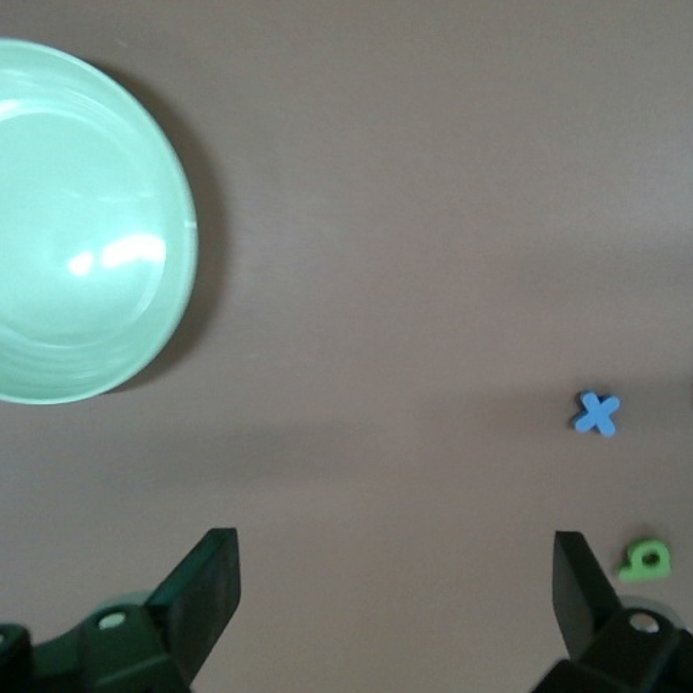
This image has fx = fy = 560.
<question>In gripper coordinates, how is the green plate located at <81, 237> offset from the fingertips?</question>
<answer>That's 198 mm left, 116 mm up and 177 mm forward.</answer>
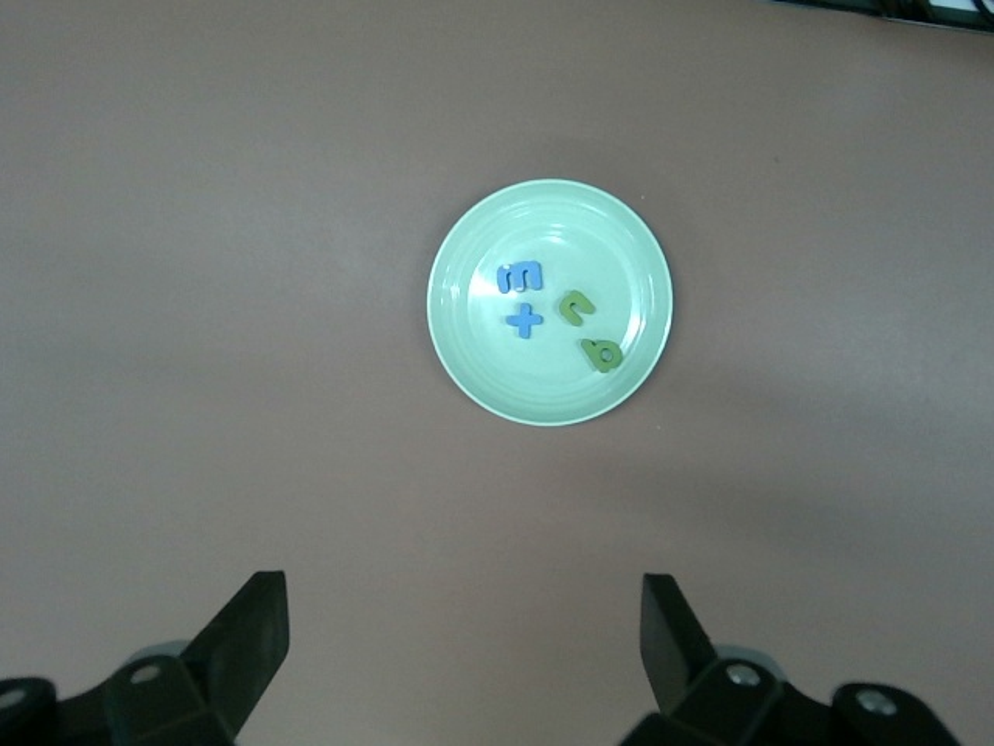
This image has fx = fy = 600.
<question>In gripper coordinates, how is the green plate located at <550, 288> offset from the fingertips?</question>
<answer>That's 51 mm right, 109 mm up and 358 mm forward.</answer>
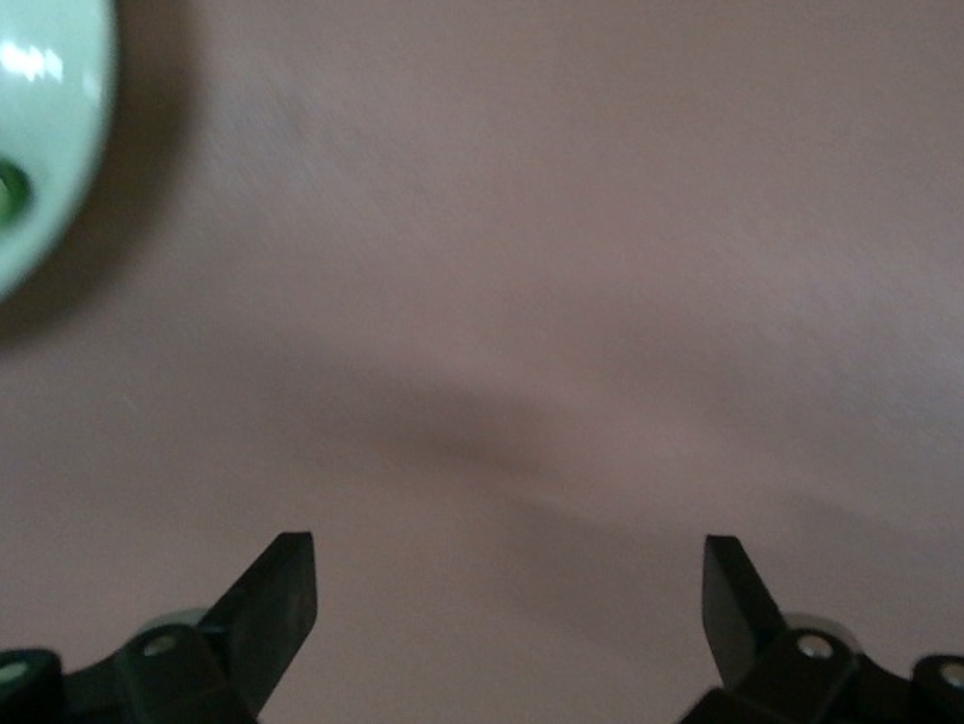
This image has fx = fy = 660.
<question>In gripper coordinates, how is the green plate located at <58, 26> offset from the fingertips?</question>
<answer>That's 136 mm left, 147 mm up and 43 mm forward.</answer>
